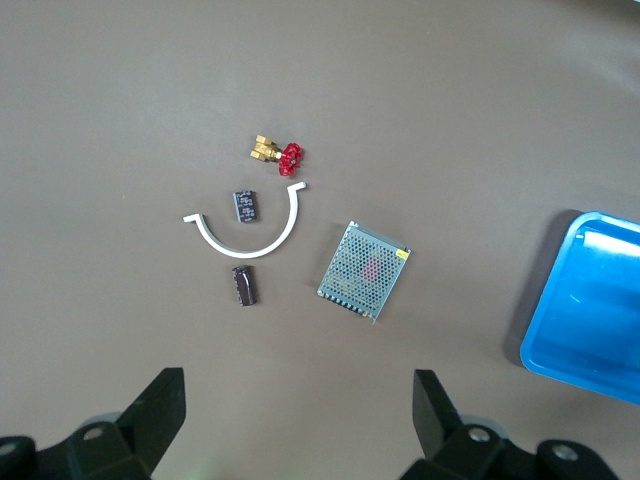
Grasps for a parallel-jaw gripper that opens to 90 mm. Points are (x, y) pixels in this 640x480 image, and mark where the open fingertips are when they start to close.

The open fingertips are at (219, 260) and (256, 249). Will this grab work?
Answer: No

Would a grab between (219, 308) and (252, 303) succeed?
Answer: No

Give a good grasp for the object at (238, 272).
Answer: [[233, 286], [259, 281]]

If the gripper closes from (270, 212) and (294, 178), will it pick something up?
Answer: No

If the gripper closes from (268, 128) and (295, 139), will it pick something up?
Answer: No

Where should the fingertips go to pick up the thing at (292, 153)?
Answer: [[277, 155], [304, 166]]

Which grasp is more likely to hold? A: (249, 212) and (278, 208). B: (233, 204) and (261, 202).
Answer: B

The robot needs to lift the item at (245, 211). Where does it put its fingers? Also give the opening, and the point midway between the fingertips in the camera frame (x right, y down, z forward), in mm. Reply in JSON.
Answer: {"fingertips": [[233, 207], [262, 203]], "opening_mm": 47, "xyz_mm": [-120, -61, 615]}

